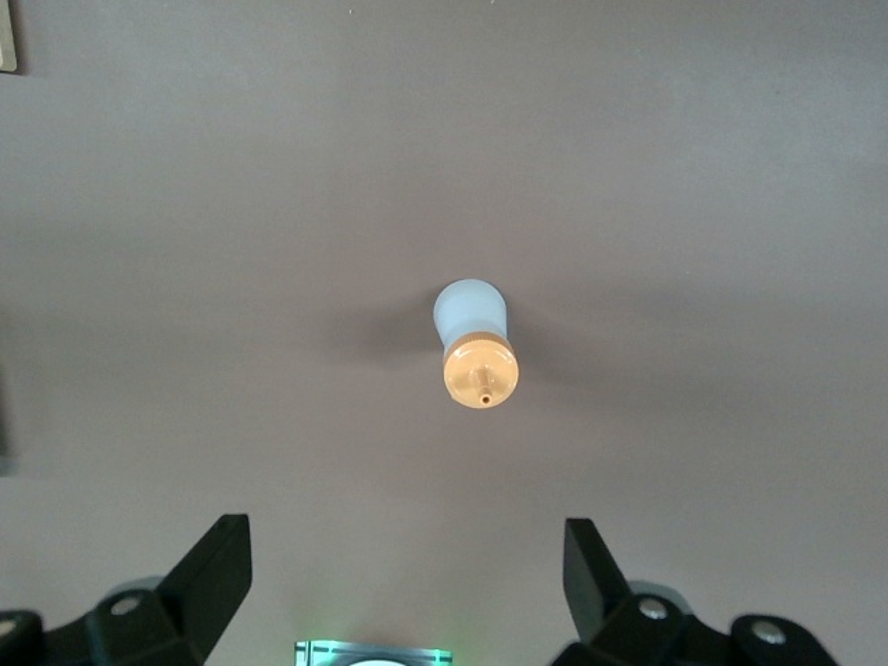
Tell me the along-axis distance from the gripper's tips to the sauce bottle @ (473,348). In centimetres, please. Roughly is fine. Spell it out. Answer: Twenty-two centimetres
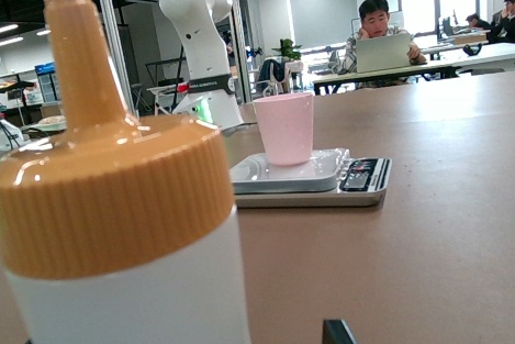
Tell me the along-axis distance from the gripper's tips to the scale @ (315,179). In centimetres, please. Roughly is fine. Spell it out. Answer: Thirty-one centimetres
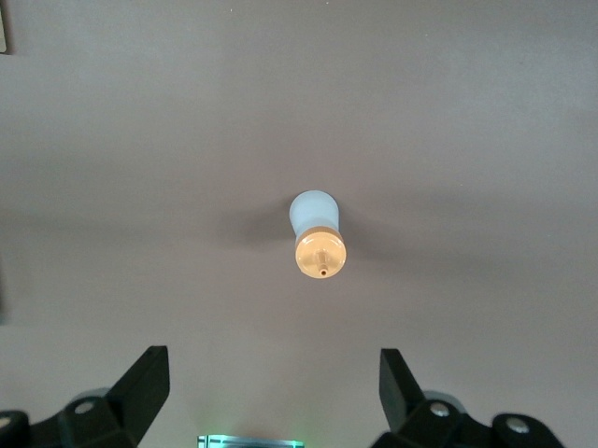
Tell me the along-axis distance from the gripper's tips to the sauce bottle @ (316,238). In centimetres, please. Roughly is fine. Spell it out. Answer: Twenty-one centimetres
